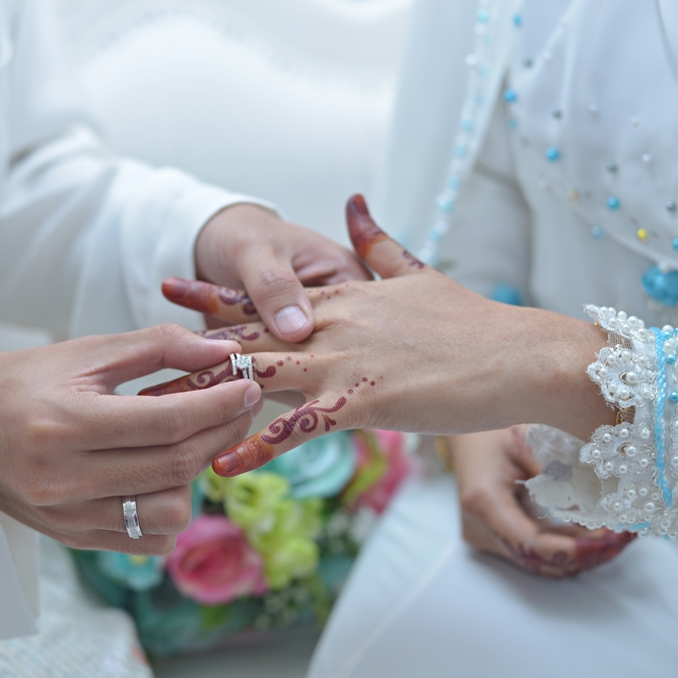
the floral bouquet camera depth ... 52 centimeters
